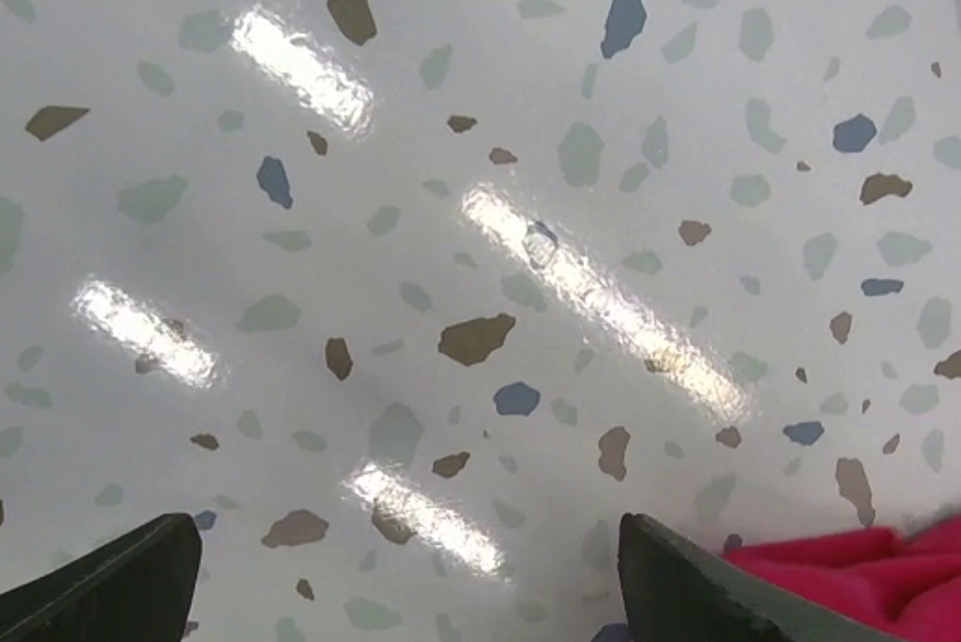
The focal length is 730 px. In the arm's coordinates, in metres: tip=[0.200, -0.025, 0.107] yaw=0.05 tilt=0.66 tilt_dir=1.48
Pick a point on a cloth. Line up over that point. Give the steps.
Cloth: pixel (943, 590)
Where the gripper would land: (384, 429)
Gap right in the picture ≈ 0.215 m
Gap up in the picture ≈ -0.067 m
Picture right, in the arm's axes = (cos(yaw), sin(yaw)) = (cos(0.05), sin(0.05)) = (0.999, 0.050)
Picture up, in the arm's axes = (-sin(yaw), cos(yaw)) = (-0.050, 0.999)
Move = gap right · picture right + gap up · picture up = 0.215 · (0.999, 0.050) + (-0.067) · (-0.050, 0.999) = (0.218, -0.056) m
Target = tip + move = (0.200, -0.025) + (0.218, -0.056) = (0.418, -0.081) m
Length of the move = √(0.218² + (-0.056)²) = 0.225 m
Lined up before moving (within 0.02 m)? 0.225 ≥ 0.02, so no
